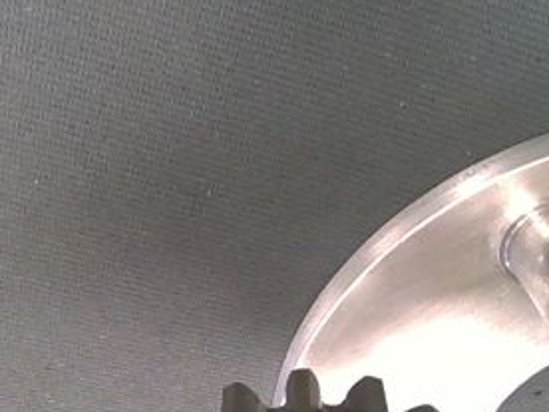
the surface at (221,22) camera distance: 0.121 m
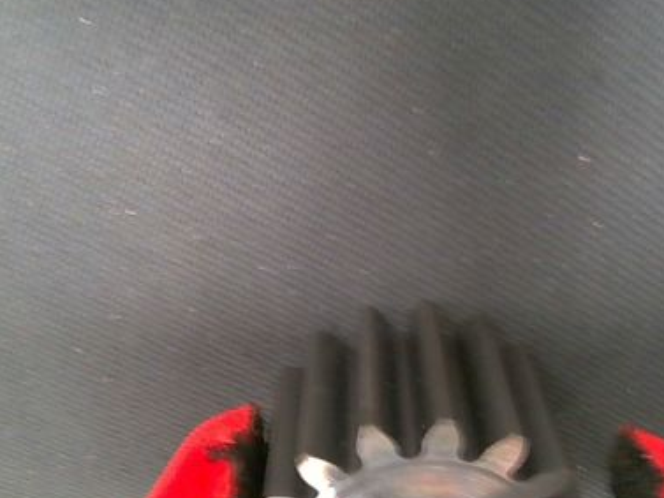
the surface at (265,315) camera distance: 0.097 m
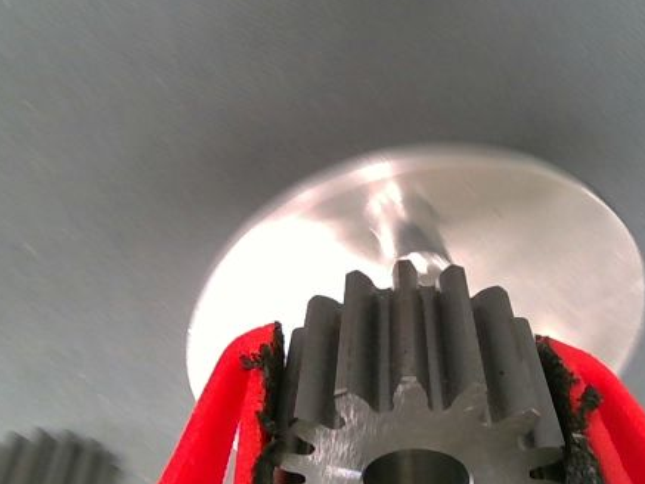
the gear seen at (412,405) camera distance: 0.074 m
